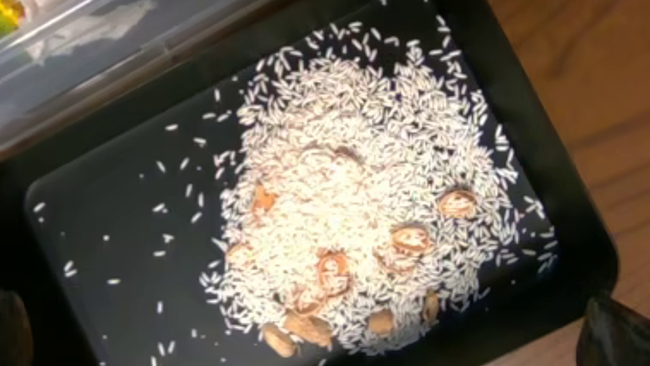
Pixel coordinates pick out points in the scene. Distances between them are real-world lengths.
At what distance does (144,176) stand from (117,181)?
0.050 feet

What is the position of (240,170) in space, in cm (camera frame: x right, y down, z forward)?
(-4.5, -0.7, 29.3)

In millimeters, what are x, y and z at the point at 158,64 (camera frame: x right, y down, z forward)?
(-88, -63, 287)

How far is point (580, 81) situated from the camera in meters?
0.289

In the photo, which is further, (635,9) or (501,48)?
(635,9)

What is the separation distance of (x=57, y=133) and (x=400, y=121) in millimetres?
175

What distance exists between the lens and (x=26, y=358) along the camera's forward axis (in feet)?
0.318

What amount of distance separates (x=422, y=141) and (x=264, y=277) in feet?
0.357

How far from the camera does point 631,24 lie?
0.287 m

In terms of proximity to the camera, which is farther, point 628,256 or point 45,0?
point 628,256

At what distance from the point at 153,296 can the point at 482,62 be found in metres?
0.210

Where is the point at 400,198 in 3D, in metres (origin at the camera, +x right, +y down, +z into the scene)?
(0.039, 0.008, 0.293)

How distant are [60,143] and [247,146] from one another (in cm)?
9.7

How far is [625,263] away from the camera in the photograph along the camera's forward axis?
29.6 cm

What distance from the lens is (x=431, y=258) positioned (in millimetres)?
296

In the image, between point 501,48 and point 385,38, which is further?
point 385,38

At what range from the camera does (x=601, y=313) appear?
0.093m

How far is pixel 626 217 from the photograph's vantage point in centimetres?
29.5

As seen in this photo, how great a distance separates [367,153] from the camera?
0.291 metres

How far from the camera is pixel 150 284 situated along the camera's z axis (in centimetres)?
29.8

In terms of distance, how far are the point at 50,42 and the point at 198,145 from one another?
0.312ft
